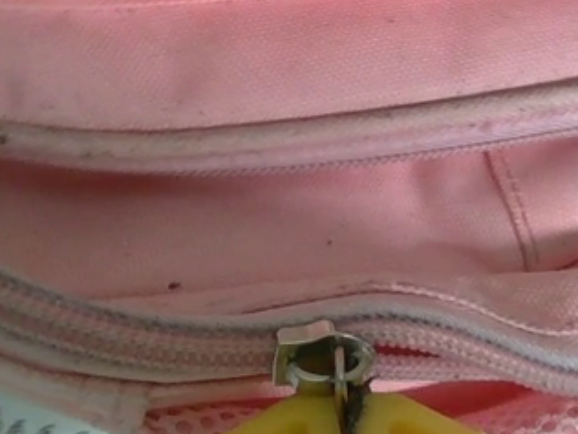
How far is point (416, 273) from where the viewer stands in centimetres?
11.0

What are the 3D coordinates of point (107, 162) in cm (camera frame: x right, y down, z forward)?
(-2.6, -0.8, 10.5)

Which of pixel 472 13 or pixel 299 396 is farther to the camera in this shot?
pixel 472 13

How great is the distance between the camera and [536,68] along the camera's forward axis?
0.112m

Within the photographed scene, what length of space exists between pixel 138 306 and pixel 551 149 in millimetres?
70

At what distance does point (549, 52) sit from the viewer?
0.372 ft

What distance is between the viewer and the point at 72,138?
0.105 meters

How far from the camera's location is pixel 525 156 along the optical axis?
4.56 inches

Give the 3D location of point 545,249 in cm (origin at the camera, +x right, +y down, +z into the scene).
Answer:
(4.1, 0.5, 11.2)

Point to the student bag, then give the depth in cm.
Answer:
(330, 59), 11.0 cm

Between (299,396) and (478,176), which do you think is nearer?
(299,396)

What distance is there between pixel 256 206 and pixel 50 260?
3.2cm

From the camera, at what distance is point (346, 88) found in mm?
109

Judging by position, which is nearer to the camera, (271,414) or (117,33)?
(271,414)

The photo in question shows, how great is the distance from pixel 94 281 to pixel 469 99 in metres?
0.064

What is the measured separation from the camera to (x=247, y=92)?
10.8cm

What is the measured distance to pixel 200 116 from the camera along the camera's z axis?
0.106m

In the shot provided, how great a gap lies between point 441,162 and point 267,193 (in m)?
0.029
